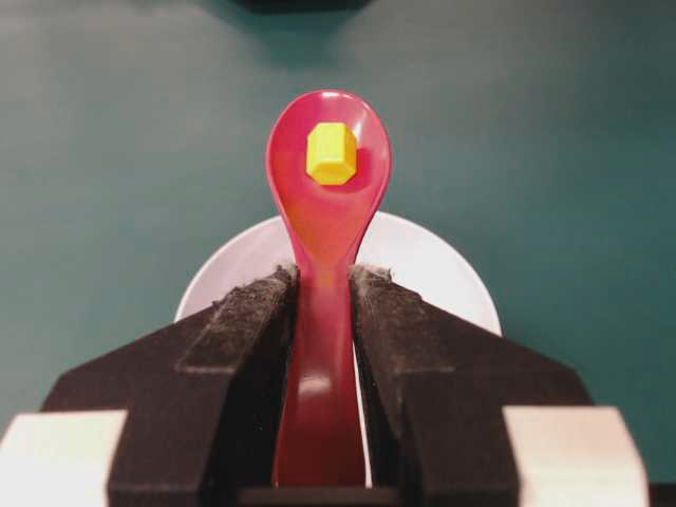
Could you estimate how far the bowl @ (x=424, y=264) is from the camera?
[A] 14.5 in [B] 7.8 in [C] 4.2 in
[A] 14.5 in
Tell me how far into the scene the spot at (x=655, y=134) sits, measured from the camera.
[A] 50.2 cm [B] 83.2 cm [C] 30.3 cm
[A] 50.2 cm
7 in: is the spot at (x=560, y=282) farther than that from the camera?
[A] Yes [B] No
[A] Yes
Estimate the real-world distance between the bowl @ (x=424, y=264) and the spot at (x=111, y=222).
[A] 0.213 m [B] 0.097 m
[A] 0.213 m
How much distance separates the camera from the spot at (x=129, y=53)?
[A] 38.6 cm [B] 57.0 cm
[B] 57.0 cm
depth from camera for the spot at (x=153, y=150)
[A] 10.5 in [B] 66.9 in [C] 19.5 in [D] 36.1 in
[C] 19.5 in
